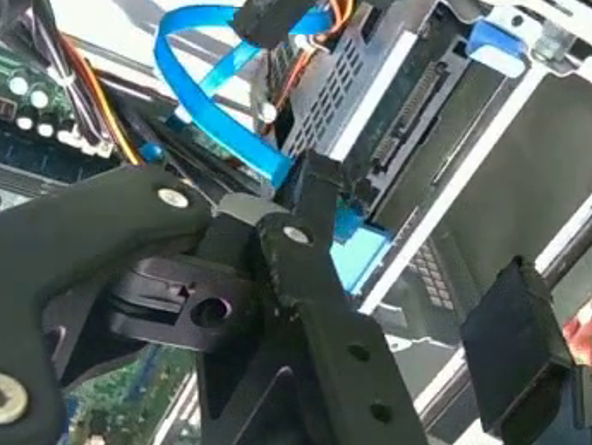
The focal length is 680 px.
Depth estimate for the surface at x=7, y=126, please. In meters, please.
0.340 meters

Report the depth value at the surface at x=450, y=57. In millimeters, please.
199 millimeters

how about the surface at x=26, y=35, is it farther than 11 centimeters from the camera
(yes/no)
yes

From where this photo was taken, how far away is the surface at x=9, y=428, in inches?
2.4 inches

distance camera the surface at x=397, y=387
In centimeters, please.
8.1 centimeters

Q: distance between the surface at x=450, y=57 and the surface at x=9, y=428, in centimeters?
16.8 centimeters

